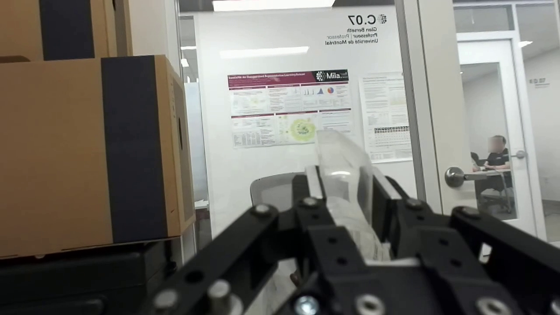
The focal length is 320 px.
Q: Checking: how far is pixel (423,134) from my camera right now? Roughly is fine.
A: 1.5 m
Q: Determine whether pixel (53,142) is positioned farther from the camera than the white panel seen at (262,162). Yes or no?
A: No
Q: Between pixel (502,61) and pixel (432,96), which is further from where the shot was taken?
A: Pixel (502,61)
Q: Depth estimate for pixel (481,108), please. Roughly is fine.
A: 3.5 m
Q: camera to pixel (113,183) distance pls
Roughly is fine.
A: 1.0 m
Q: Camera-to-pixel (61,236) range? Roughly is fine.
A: 1.0 m
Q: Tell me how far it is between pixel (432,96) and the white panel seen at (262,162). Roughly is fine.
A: 1.7 m
